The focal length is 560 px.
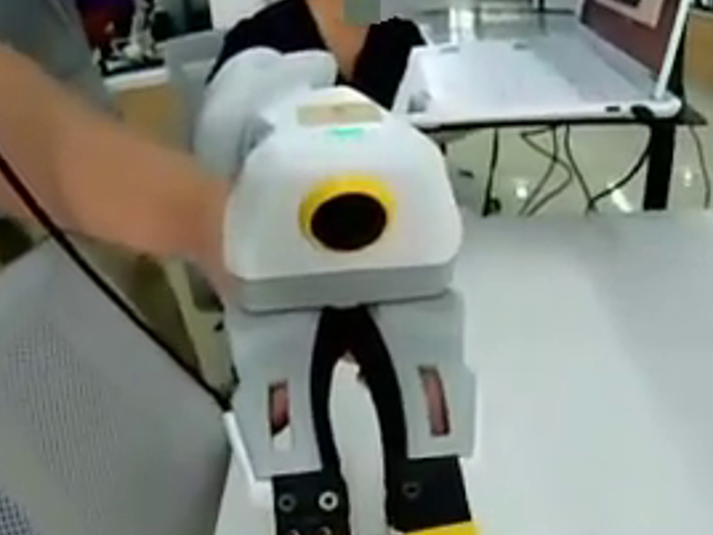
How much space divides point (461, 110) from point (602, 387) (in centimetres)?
26.1

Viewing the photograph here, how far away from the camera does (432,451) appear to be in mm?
164

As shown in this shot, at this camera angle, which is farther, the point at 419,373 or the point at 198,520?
the point at 198,520

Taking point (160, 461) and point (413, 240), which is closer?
point (413, 240)

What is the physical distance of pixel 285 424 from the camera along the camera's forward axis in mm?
168

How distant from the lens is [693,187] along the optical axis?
8.538 feet

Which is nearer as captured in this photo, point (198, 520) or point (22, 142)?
point (22, 142)

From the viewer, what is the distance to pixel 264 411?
6.70 inches

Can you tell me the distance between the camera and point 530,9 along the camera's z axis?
16.136ft

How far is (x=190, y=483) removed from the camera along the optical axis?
308 millimetres

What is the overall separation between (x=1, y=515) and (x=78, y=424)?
0.067 metres

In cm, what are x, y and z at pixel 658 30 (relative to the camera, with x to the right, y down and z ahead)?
(26.6, -21.7, 42.0)

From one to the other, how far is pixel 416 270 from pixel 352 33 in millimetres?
915

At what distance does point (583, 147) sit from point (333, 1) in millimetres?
2468

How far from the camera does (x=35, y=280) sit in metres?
0.260

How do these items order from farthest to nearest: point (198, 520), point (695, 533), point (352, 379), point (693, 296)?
point (693, 296) > point (352, 379) > point (198, 520) > point (695, 533)

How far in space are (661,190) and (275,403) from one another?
2.179 feet

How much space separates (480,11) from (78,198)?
5.512 meters

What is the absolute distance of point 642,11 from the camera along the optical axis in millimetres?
460

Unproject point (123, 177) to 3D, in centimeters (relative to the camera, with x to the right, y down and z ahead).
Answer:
(-11.5, -4.6, 26.1)

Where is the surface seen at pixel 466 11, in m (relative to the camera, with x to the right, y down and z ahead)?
(1.057, -2.509, 5.038)

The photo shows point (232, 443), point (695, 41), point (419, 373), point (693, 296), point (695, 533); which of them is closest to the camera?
point (419, 373)

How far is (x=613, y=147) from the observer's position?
298.5 centimetres
